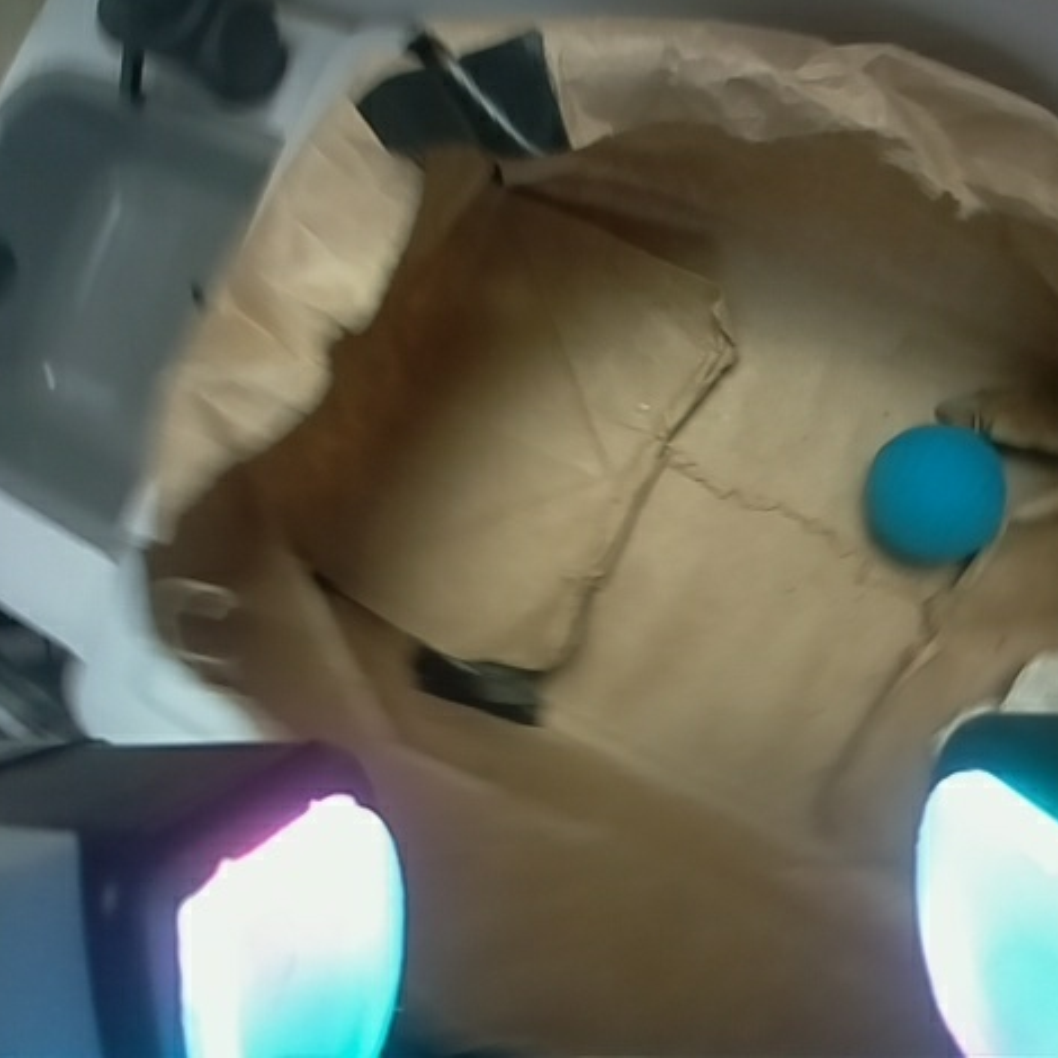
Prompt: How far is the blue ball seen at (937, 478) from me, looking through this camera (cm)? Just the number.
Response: 20.4

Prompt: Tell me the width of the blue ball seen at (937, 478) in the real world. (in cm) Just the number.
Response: 3.8

